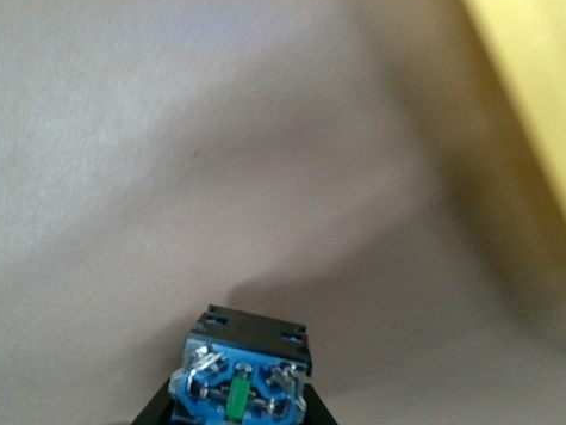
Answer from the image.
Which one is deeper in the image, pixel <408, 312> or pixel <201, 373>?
pixel <408, 312>
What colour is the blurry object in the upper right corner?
Yellow
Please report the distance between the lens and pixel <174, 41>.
approximately 15.0 centimetres
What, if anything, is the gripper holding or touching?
A small blue and black switch-like part
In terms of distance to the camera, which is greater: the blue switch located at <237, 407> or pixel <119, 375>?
pixel <119, 375>
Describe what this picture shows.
A small blue and black part with a green piece in its middle is at the bottom of the view, above a plain pale surface, with a blurry yellow object in the upper right corner.
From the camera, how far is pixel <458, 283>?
approximately 17.0 centimetres
